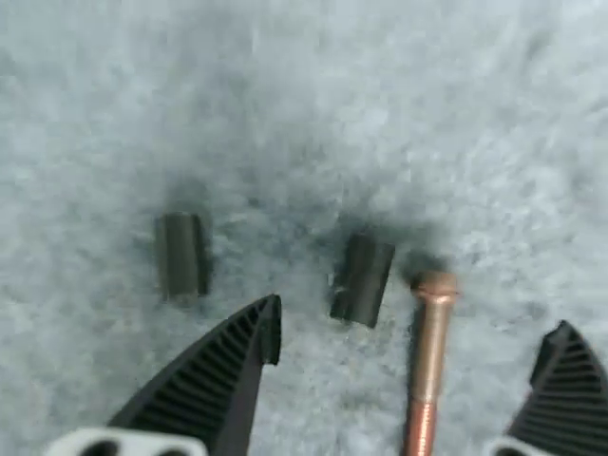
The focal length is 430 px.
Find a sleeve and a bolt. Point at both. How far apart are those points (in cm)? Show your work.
Sleeve: at (361, 277), depth ~ 15.7 cm
Bolt: at (429, 352), depth ~ 15.2 cm
Offset across the image ~ 3.5 cm
Depth offset = 15.7 - 15.2 = 0.5 cm
Total distance = sqrt(offset across the image**2 + depth offset**2) = sqrt(3.5**2 + 0.5**2) = 3.5 cm
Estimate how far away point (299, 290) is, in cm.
16.7
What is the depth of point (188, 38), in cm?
19.7
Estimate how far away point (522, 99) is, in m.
0.177
